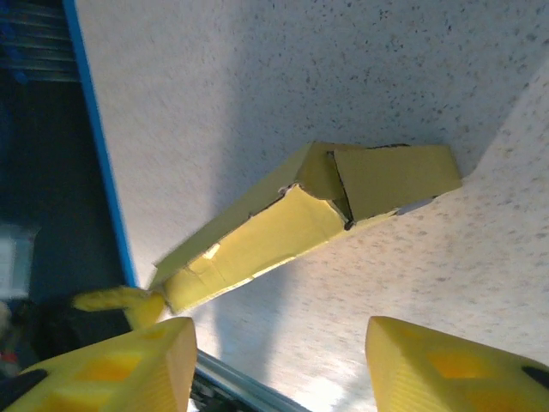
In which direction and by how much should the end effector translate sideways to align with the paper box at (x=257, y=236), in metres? 0.011 m to the left
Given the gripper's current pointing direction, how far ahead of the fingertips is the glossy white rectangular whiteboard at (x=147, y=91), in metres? not found
